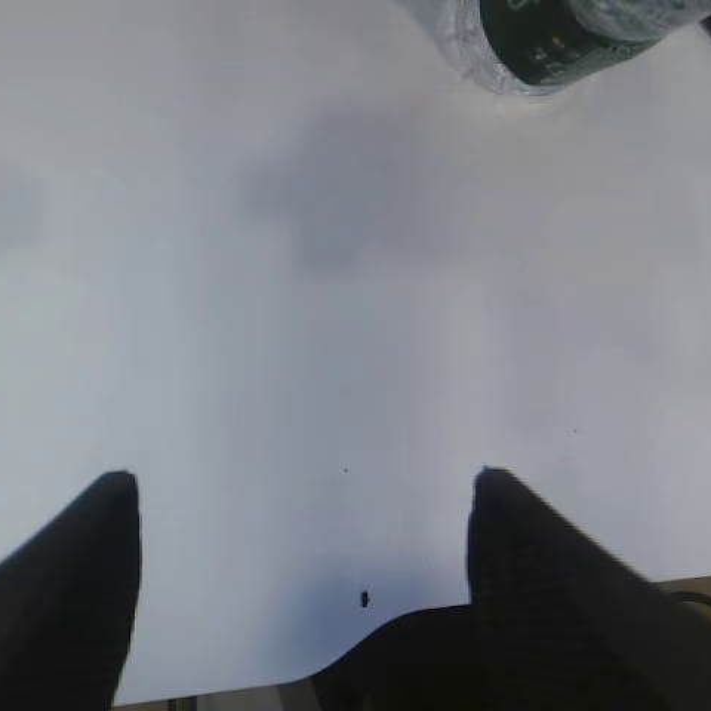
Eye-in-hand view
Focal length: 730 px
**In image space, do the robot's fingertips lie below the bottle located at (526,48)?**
Yes.

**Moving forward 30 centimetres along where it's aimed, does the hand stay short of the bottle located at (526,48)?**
No.

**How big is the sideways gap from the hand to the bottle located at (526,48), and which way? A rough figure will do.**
Right: 8 centimetres.

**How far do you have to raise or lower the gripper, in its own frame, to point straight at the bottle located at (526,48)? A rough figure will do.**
Up: 7 centimetres.

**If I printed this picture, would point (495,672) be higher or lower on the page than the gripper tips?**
Lower.

